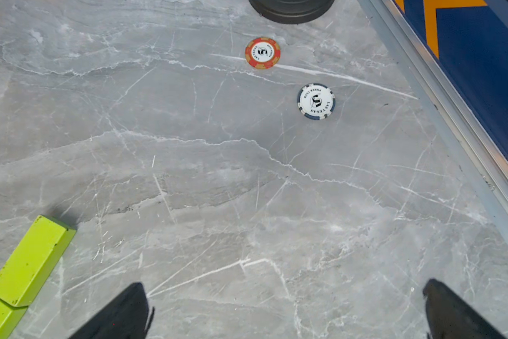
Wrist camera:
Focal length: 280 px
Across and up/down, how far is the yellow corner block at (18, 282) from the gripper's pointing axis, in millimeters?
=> 216 millimeters left, then 109 millimeters down
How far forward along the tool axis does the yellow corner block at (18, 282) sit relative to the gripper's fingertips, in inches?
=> Approximately 3.5 inches
